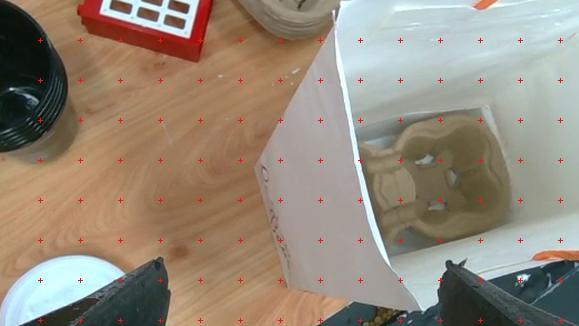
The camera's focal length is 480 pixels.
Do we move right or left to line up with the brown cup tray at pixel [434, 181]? Right
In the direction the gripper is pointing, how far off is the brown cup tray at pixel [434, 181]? 0.236 meters
